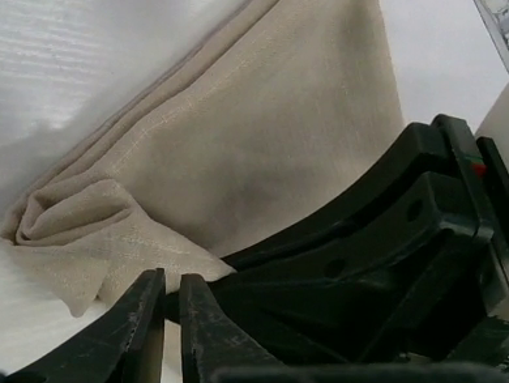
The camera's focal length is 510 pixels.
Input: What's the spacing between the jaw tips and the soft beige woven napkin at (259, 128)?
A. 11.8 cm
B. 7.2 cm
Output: A
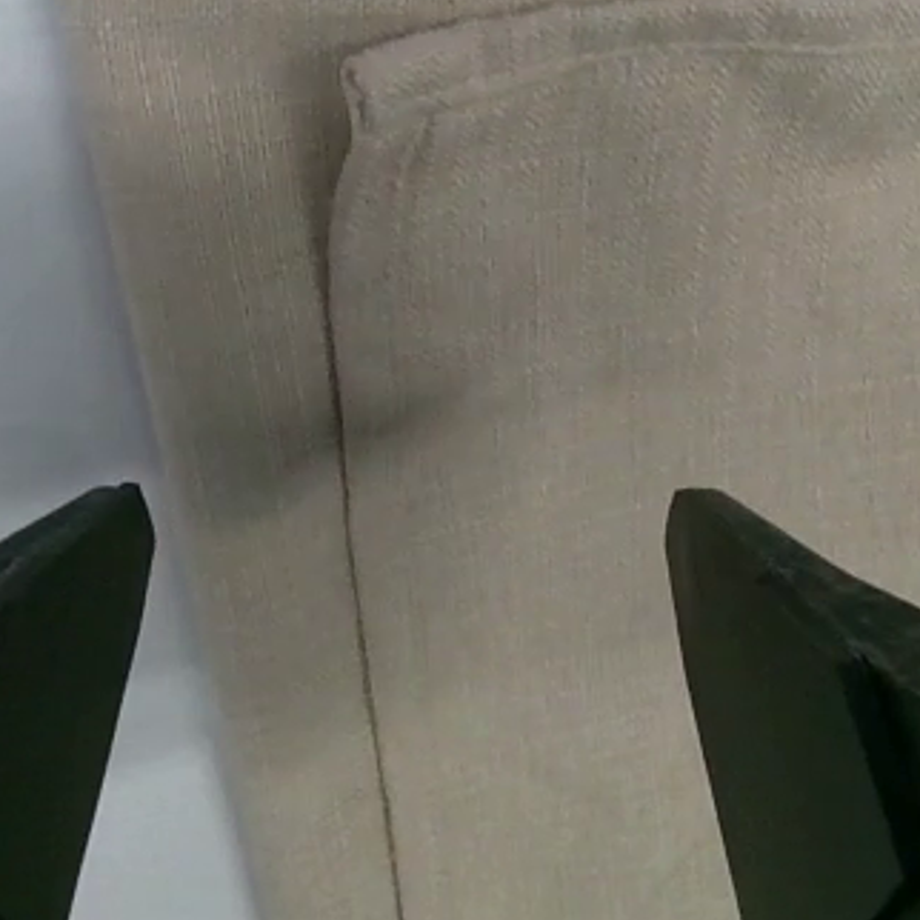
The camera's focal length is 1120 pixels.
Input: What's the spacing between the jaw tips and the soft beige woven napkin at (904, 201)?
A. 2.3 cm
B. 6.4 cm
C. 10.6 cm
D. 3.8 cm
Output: C
